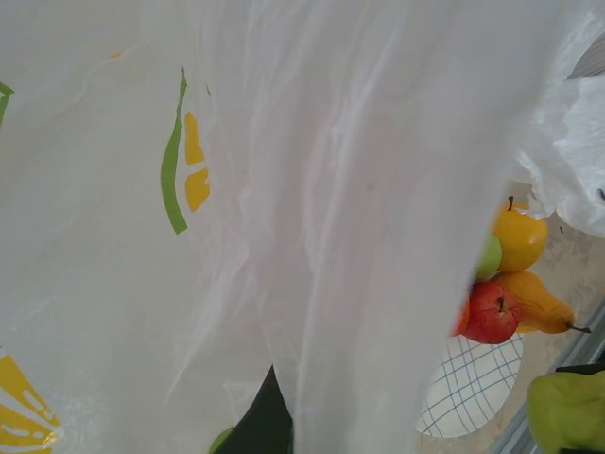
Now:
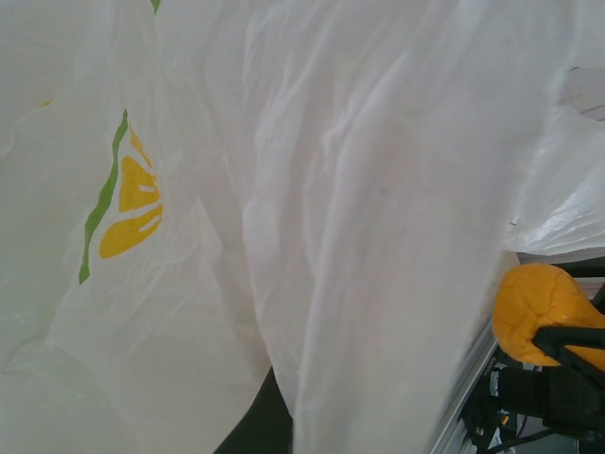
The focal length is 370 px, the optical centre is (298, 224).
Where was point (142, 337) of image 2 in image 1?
[228, 328]
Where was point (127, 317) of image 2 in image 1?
[215, 311]
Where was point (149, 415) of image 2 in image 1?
[238, 398]
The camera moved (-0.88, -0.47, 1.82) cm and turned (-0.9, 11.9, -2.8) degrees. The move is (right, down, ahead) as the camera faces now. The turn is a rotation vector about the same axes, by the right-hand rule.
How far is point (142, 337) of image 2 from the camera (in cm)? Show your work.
Same point in image 1: (228, 328)
Lens distortion: small
With the camera's turn undone = (228, 328) rotated by (0.9, -11.9, 2.8) degrees = (139, 323)
Parallax in y = 323 - 337 = -14 px
Pixels from centre = 323 - 224 = 99 px
Depth = (focal length · move down - pixels from centre · move ahead) / parallax = (370 · (-0.47) - 99 · 1.82) / (-14) = (-173.9 - 180.18) / (-14) = -354.08 / (-14) = 25.3 cm
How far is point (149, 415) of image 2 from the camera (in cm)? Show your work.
Same point in image 1: (238, 398)
Lens distortion: small
With the camera's turn undone = (238, 398) rotated by (0.9, -11.9, 2.8) degrees = (147, 396)
Parallax in y = 396 - 415 = -19 px
Pixels from centre = 396 - 224 = 172 px
Depth = (focal length · move down - pixels from centre · move ahead) / parallax = (370 · (-0.47) - 172 · 1.82) / (-19) = (-173.9 - 313.04) / (-19) = -486.94 / (-19) = 25.6 cm
